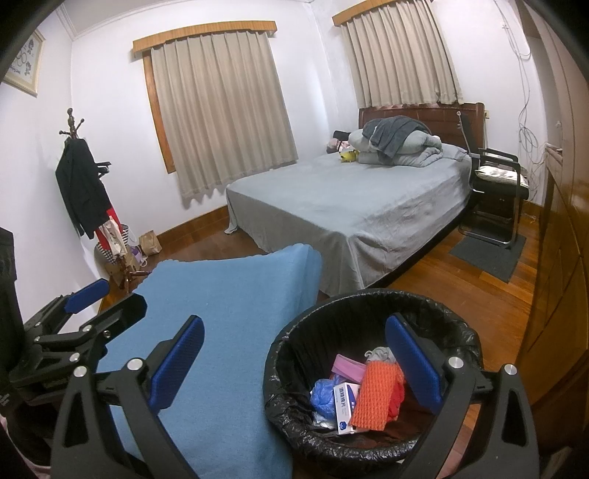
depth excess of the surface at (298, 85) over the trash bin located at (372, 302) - 2.16 m
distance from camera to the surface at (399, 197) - 1.00 m
